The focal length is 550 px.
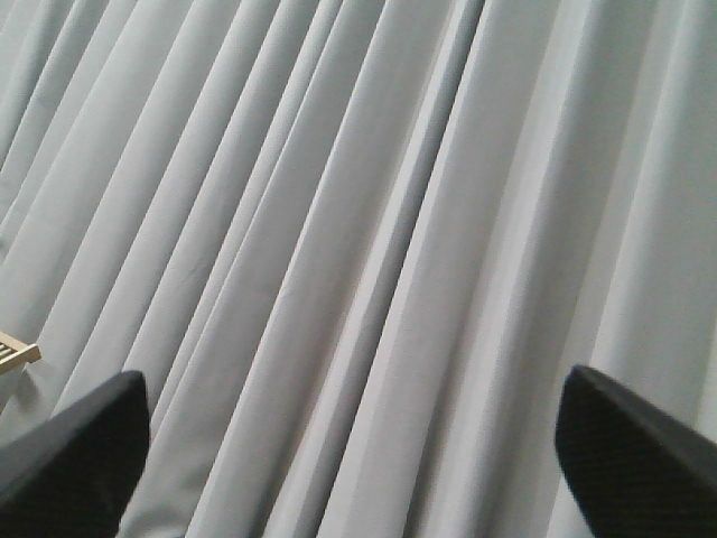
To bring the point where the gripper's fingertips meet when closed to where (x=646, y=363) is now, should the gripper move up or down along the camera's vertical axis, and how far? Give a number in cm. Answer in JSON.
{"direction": "down", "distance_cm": 7.2}

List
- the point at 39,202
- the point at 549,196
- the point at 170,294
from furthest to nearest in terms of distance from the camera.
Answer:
the point at 39,202
the point at 170,294
the point at 549,196

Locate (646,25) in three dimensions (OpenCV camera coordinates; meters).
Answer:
(0.323, -0.263, 0.629)

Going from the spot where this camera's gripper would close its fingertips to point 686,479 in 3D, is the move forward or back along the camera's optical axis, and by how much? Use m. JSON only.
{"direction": "back", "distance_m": 0.040}

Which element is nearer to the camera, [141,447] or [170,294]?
[141,447]

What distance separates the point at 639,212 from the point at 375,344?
1.062 ft

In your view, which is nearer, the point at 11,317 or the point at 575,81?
the point at 575,81

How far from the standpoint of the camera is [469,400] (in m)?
0.601

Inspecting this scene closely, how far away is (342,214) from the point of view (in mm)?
739

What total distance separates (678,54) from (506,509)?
1.664 feet

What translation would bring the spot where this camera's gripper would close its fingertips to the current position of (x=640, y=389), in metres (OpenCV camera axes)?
(0.268, 0.096, 0.419)

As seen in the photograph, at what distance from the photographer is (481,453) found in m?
0.565

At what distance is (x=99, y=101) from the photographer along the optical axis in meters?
1.021

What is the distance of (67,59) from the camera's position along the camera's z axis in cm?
110.9

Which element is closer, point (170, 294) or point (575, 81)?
point (575, 81)

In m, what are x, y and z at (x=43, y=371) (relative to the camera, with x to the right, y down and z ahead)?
(-0.531, 0.189, 0.919)

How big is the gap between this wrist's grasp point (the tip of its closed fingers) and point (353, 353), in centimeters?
54.5

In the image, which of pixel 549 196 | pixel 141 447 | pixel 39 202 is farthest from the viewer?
pixel 39 202

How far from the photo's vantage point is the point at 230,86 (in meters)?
0.905

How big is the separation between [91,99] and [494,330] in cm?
86.5

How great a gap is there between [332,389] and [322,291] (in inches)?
5.27

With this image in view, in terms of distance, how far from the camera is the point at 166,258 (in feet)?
2.882

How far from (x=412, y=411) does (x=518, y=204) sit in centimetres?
26.6

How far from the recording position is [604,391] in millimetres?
101

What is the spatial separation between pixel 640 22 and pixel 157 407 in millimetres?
784

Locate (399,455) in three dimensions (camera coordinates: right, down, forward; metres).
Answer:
(0.040, 0.220, 0.611)

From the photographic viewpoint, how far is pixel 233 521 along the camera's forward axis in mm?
672
